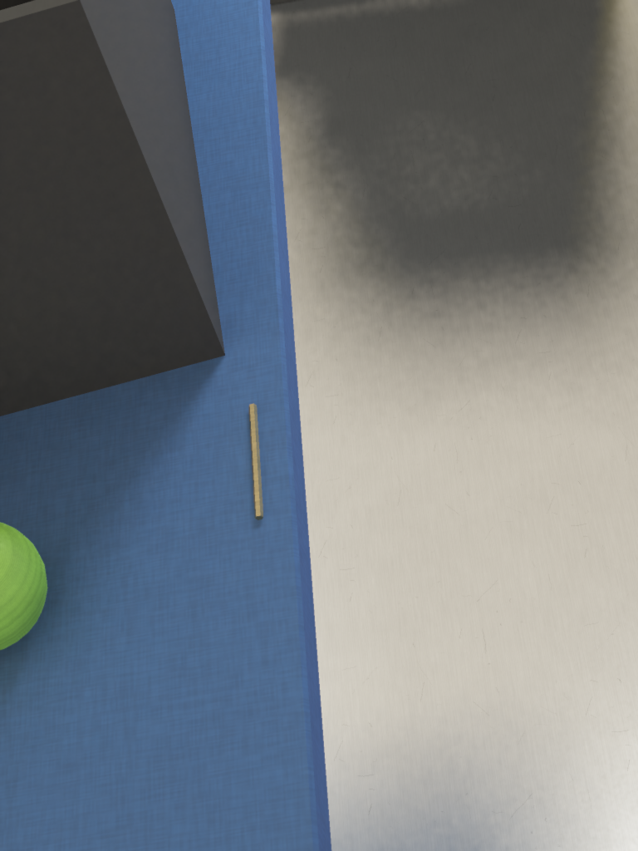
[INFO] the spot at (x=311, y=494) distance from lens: 1.99 metres.
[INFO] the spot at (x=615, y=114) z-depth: 2.27 metres.
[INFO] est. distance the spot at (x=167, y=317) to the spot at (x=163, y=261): 0.04 metres.
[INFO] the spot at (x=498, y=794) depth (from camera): 1.69 metres.
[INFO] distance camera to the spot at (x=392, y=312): 2.14 metres.
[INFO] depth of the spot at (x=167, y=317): 0.85 metres.
